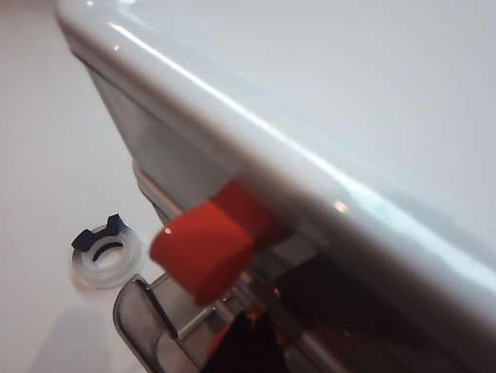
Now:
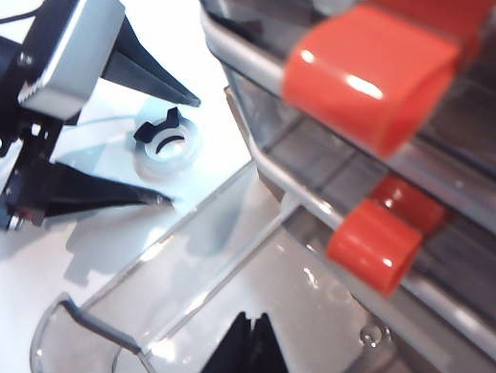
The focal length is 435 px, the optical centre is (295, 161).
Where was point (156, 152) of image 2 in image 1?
[93, 260]
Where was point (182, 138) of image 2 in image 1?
[121, 245]
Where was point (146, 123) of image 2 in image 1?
[85, 231]
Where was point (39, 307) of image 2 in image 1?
out of view
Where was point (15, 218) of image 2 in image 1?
out of view
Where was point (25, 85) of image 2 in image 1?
out of view
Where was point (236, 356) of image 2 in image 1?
on the gripper
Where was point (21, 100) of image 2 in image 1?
out of view
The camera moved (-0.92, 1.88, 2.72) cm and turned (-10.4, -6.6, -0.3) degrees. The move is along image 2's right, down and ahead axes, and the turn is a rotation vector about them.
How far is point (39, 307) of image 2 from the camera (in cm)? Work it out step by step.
In image 1: out of view, so can't triangulate
Depth by eye ≈ 27.8 cm
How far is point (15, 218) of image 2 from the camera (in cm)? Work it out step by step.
In image 1: out of view, so can't triangulate
Depth by eye ≈ 26.3 cm
